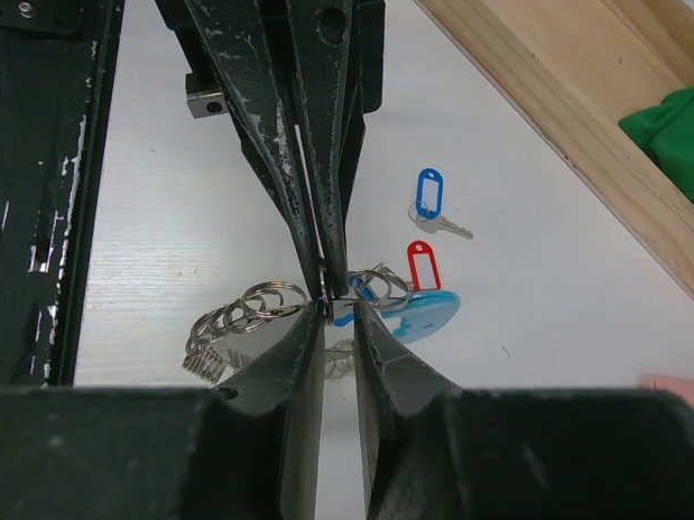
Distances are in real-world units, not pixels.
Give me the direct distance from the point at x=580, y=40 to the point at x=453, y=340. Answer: 38.2 centimetres
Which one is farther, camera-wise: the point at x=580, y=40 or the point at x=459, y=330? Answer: the point at x=580, y=40
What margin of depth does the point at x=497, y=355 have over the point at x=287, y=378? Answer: 25.8 centimetres
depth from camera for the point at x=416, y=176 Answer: 37.6 centimetres
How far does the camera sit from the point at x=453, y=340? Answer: 33.6 centimetres
